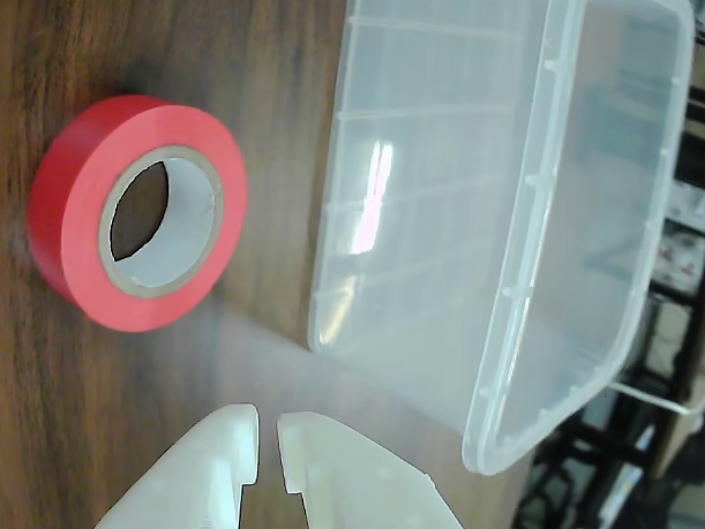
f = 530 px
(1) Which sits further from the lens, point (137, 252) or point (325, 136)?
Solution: point (325, 136)
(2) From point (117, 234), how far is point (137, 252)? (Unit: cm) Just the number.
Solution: 1
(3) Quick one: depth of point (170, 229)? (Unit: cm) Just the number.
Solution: 17
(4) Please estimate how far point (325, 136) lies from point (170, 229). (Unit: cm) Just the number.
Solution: 9
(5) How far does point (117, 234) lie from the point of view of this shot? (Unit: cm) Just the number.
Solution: 16
